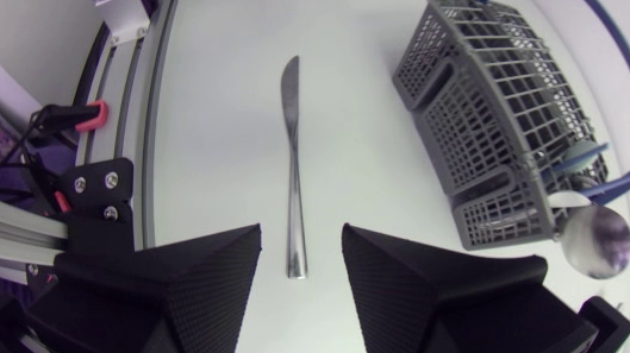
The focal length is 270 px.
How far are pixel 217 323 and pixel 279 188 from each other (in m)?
0.17

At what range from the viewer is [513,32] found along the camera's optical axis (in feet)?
0.61

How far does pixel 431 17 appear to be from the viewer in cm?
18.5

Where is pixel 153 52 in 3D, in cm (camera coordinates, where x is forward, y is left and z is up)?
(23.9, 18.0, 13.6)

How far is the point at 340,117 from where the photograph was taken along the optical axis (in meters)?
0.27

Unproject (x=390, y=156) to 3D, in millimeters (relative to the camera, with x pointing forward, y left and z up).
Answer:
(262, -75, 20)

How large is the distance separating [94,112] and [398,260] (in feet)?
0.90

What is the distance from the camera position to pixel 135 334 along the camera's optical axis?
0.04 m

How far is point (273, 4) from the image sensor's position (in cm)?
31.7

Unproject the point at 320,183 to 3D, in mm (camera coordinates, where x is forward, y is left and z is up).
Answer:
(247, -5, -7)

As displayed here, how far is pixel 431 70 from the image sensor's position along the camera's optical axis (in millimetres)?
218

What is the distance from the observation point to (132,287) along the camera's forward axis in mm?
47

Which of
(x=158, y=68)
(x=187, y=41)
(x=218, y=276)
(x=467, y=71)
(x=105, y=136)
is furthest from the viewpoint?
(x=187, y=41)

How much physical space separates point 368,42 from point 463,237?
0.833 feet

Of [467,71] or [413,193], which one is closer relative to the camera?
[467,71]

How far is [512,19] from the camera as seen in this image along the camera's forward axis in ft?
0.65

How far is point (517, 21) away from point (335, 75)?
226mm

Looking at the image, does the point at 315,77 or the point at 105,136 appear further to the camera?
the point at 315,77

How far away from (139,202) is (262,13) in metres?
0.28

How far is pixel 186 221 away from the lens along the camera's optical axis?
0.22 m

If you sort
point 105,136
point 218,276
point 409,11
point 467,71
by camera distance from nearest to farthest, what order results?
point 218,276, point 467,71, point 105,136, point 409,11

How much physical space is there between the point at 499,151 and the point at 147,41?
0.36 metres

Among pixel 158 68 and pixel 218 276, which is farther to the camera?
pixel 158 68
